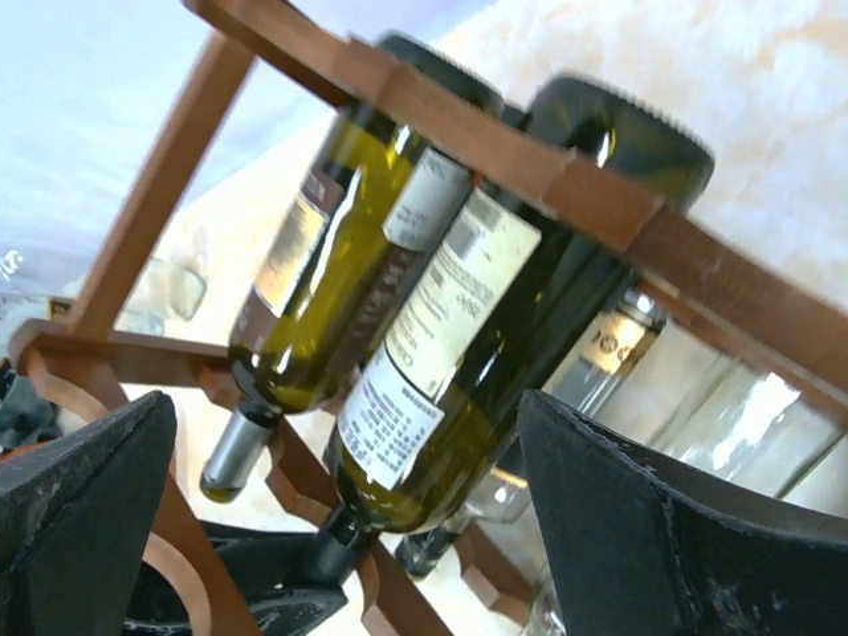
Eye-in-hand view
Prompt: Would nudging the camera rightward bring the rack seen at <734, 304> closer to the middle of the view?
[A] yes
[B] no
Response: A

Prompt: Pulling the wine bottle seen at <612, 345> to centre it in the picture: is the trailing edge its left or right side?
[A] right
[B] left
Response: A

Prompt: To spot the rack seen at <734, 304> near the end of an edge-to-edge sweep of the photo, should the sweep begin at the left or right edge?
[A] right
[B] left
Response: B

